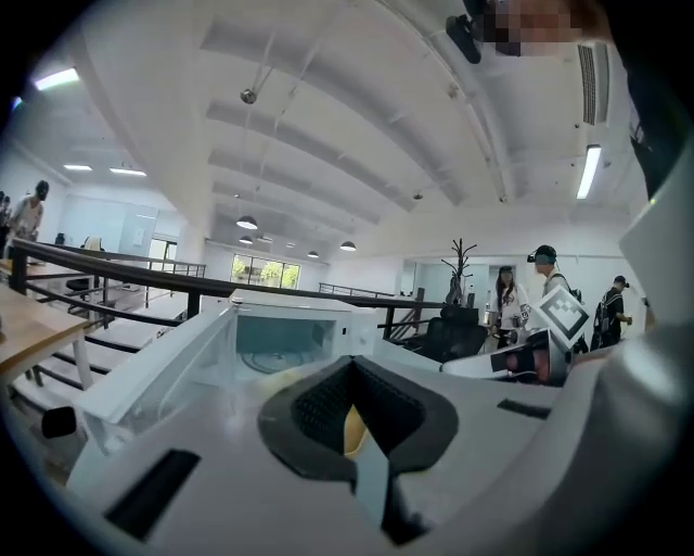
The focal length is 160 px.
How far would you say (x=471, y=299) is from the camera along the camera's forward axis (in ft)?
11.00

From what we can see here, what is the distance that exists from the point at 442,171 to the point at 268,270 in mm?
5933

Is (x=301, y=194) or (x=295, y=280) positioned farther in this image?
(x=295, y=280)

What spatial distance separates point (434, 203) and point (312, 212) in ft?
13.20

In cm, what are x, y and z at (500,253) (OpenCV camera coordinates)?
(364.0, -53.0, 308.8)

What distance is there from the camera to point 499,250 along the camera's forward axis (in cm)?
311.3

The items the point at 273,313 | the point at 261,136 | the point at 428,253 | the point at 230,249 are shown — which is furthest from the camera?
the point at 230,249

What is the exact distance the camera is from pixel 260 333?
0.61m

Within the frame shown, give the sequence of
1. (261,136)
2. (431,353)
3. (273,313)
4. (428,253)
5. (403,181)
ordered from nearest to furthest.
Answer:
1. (273,313)
2. (431,353)
3. (261,136)
4. (403,181)
5. (428,253)

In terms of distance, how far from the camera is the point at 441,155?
2.51 metres

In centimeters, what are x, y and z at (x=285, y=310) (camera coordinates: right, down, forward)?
(-16.7, 9.2, 41.8)

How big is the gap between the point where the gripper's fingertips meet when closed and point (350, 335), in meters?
0.42

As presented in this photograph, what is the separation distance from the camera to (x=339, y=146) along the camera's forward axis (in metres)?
2.88

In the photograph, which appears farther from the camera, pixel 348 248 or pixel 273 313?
pixel 348 248

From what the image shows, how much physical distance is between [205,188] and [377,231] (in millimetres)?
5795

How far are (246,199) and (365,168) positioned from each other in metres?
3.76

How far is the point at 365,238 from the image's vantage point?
6.16 metres

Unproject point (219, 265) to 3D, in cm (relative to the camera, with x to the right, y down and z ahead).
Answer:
(-462.4, -36.5, 502.0)

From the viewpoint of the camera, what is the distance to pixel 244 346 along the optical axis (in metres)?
0.53

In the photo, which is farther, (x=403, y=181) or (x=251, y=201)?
(x=251, y=201)

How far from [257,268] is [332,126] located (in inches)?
191.70

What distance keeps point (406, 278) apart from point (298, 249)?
399.6 cm

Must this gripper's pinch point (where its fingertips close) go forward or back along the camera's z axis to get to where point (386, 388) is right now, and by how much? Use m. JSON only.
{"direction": "back", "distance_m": 0.040}

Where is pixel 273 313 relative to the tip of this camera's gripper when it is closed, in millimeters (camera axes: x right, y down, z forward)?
(-202, 45, 291)

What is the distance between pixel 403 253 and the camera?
5000mm

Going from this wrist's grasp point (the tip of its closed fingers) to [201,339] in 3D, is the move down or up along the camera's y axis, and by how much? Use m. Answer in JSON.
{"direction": "down", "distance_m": 0.027}

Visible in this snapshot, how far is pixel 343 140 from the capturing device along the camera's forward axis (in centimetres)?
271.4
